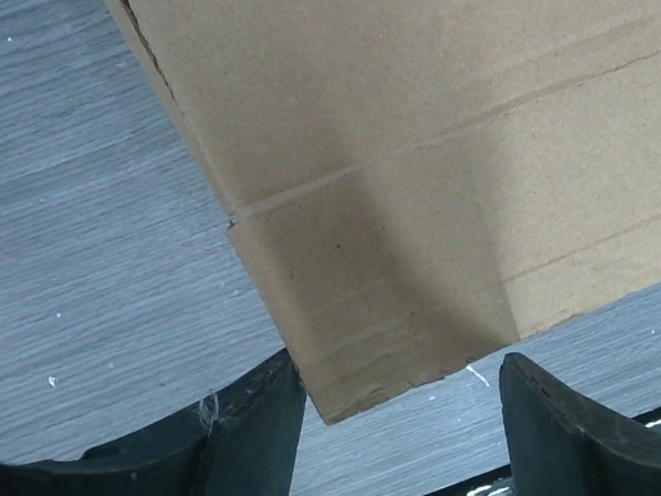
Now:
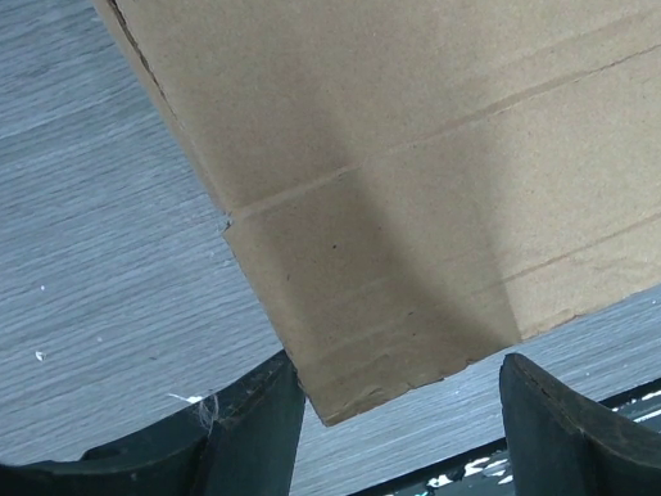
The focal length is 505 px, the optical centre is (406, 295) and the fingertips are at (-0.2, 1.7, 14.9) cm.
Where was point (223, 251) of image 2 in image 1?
[233, 280]
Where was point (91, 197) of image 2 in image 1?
[109, 229]
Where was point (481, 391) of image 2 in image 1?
[483, 419]
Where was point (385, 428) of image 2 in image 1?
[388, 455]
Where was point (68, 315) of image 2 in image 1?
[82, 341]
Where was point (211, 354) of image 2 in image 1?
[218, 380]
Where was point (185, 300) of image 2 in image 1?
[195, 327]
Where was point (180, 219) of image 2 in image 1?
[192, 250]
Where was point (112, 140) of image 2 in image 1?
[130, 176]
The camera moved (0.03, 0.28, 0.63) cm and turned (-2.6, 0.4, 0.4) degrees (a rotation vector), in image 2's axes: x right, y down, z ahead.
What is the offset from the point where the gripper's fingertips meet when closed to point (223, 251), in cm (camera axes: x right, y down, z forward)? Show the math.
Same point in image 1: (233, 280)
Lens distortion: small
Corrected for the turn = (233, 280) rotated by (2.6, -0.4, -0.4) degrees = (228, 258)
Shift in y = 258 − 251 = 7 px, too small to triangulate
Depth by eye ≈ 20.8 cm
Right of the camera = (x − centre x) × depth ÷ focal length = (223 − 406) × 20.8 ÷ 505 = -7.5 cm
Down from the camera = (y − centre y) × depth ÷ focal length = (251 − 295) × 20.8 ÷ 505 = -1.8 cm
Offset = (right, down, depth) − fingertips = (-7.5, -1.8, 20.8) − (-0.2, 1.7, 14.9) = (-7.3, -3.5, 5.9) cm
Between the fingers? no
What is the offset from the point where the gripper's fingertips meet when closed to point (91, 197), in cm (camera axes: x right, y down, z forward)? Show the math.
Same point in image 1: (109, 229)
Lens distortion: small
Corrected for the turn = (109, 229) rotated by (2.6, -0.4, -0.4) degrees = (102, 207)
Shift in x = 102 − 91 = 11 px
Pixels from centre = 102 − 406 = -304 px
Depth = (focal length × move right − pixels from centre × move ahead) ÷ shift = (505 × 0.03 − (-304) × 0.63) ÷ 11 = (15.15 − (-191.52)) ÷ 11 = 206.67 ÷ 11 = 18.8 cm
Right of the camera ≈ -11.9 cm
Down from the camera ≈ -3.7 cm
Offset = (right, down, depth) − fingertips = (-11.9, -3.7, 18.8) − (-0.2, 1.7, 14.9) = (-11.7, -5.4, 3.9) cm
Between the fingers? no
